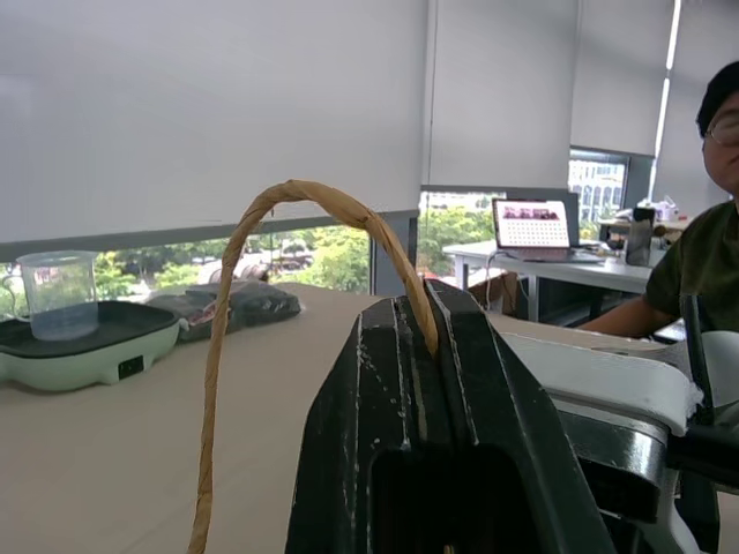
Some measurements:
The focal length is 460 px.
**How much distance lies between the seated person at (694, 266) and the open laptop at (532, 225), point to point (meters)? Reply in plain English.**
A string stretched from the seated person at (694, 266) to the open laptop at (532, 225) would measure 0.655 metres.

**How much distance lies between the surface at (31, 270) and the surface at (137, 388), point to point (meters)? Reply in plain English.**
A string stretched from the surface at (31, 270) to the surface at (137, 388) would measure 0.180 metres.

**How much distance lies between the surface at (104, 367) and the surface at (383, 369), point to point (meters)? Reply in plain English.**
A string stretched from the surface at (104, 367) to the surface at (383, 369) would measure 0.484 metres.

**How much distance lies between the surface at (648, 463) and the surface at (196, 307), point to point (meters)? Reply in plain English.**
A string stretched from the surface at (648, 463) to the surface at (196, 307) would measure 0.575 metres.

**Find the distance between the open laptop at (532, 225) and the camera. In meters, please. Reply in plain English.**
The camera is separated from the open laptop at (532, 225) by 1.541 metres.

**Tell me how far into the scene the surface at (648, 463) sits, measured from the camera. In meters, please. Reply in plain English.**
The surface at (648, 463) sits 0.090 metres from the camera.

